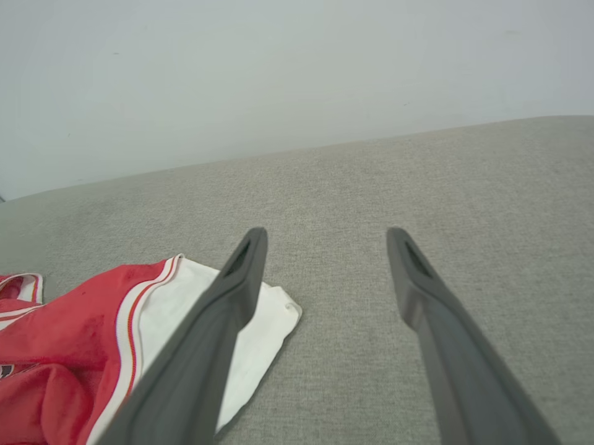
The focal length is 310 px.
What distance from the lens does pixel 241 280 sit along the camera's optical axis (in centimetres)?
8.3

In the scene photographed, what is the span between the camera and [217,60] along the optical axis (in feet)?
1.700

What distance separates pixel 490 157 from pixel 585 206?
0.338ft

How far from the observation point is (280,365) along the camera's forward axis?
0.196 meters

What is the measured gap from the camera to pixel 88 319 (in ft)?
0.721

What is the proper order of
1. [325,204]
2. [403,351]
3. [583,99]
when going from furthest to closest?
[583,99] → [325,204] → [403,351]

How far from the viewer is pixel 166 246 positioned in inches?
12.40

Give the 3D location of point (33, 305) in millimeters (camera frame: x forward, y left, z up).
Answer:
(273, 230, -73)

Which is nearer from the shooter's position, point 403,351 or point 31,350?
point 403,351

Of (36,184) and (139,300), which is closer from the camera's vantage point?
(139,300)

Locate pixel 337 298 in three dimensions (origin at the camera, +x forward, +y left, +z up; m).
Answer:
(0.219, -0.030, -0.056)

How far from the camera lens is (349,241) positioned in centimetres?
25.7

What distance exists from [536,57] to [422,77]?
0.182 m

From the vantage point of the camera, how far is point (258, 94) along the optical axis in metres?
0.543

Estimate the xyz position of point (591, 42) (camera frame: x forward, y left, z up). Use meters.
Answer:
(0.416, -0.465, 0.286)

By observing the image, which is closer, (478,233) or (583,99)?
(478,233)

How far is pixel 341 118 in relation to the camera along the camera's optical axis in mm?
548

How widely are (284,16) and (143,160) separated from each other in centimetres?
41.4

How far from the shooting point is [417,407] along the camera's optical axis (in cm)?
16.0

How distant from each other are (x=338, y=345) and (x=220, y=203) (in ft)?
0.725

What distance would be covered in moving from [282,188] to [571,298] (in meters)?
0.273

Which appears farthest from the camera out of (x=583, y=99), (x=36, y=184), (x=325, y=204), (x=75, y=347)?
(x=36, y=184)

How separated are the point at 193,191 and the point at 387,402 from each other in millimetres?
325
